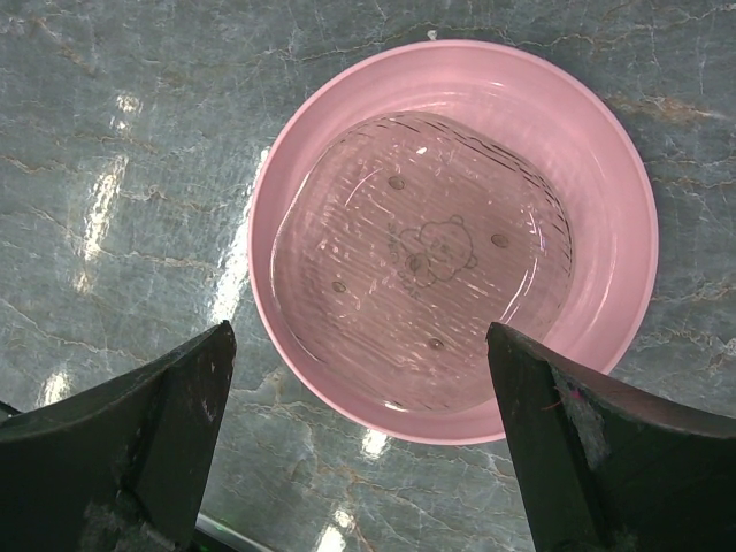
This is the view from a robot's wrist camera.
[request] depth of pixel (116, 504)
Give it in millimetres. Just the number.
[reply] 81
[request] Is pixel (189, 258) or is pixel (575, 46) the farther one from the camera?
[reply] pixel (189, 258)
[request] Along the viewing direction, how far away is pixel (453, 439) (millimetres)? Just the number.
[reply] 230
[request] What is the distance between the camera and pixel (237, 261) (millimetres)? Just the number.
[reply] 272
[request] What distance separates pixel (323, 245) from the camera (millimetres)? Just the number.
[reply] 249
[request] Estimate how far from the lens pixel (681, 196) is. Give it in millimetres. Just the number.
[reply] 223
